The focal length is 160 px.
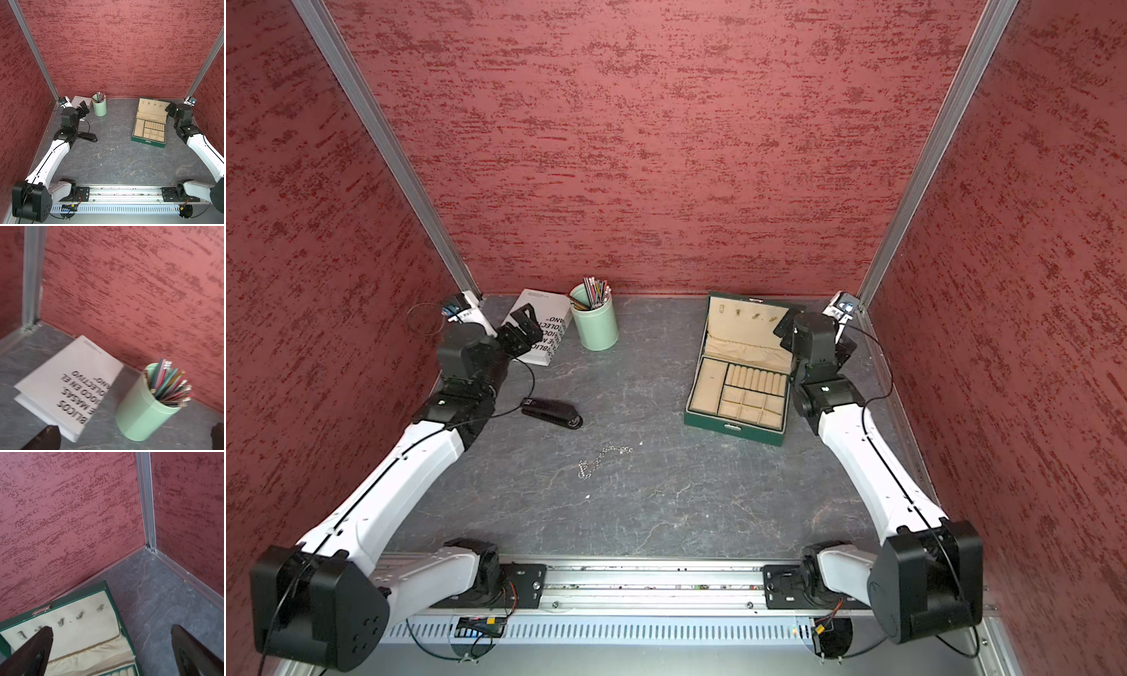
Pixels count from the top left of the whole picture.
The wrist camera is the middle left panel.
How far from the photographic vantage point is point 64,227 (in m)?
0.41

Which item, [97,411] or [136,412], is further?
[97,411]

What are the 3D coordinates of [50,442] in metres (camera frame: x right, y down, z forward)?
(-0.032, 0.053, 0.091)

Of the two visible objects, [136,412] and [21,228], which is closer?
[136,412]

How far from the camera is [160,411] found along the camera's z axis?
29.1 cm

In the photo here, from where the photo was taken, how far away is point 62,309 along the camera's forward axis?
1.779 feet

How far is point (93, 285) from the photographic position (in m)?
0.47

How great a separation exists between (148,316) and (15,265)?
0.36m

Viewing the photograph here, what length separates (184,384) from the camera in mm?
327

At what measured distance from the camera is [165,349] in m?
0.50

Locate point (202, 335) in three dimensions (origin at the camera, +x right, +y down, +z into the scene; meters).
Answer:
(0.264, -0.009, 0.431)

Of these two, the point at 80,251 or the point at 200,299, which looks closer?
the point at 200,299

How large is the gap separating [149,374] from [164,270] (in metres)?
0.24

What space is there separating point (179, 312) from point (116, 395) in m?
0.28

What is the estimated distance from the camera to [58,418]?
0.33 m

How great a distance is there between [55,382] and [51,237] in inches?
13.25

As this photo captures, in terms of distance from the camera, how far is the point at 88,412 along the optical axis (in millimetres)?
352
